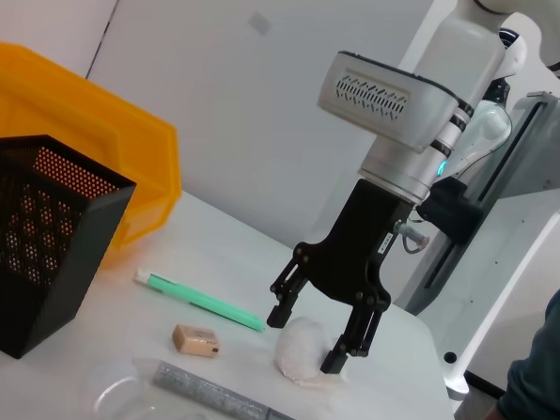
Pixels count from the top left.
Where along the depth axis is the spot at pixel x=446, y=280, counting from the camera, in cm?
210.5 centimetres.
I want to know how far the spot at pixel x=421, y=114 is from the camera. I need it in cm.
39.0 centimetres.
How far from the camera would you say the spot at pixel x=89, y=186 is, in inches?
15.2 inches.
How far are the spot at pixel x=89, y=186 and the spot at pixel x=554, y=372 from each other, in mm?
1349 millimetres.
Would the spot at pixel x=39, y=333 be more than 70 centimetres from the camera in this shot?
No.
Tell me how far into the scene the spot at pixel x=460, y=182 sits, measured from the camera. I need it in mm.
2115 millimetres.
